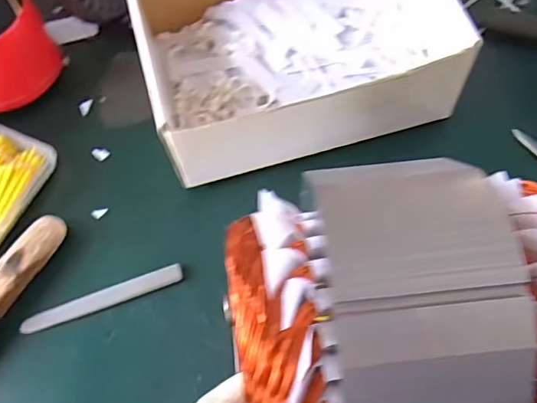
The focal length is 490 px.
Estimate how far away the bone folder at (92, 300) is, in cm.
39.4
